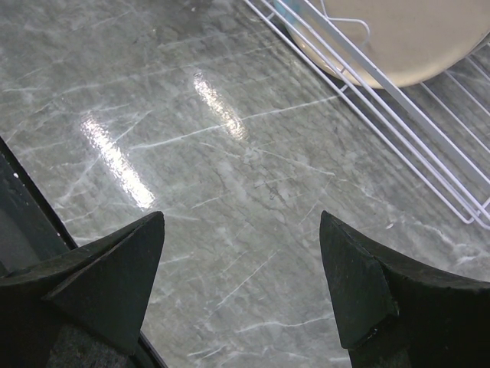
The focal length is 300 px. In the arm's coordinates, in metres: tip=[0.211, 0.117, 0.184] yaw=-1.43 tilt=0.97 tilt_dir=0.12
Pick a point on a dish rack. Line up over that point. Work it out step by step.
Dish rack: pixel (446, 153)
Spot straight below the gripper: (242, 215)
Error right in the picture ~ 0.230 m
Error up in the picture ~ 0.068 m
Picture right, in the arm's axes = (cos(yaw), sin(yaw)) = (cos(-1.43), sin(-1.43)) = (0.140, -0.990)
Picture up, in the arm's axes = (-sin(yaw), cos(yaw)) = (0.990, 0.140)
Move = error right * picture right + error up * picture up = 0.230 * (0.140, -0.990) + 0.068 * (0.990, 0.140) = (0.100, -0.218) m
New position = tip + move = (0.211, 0.117) + (0.100, -0.218) = (0.311, -0.101) m
Distance to move = sqrt(0.100**2 + (-0.218)**2) = 0.240 m
Lined up already (within 0.02 m)? 0.240 >= 0.02, so no
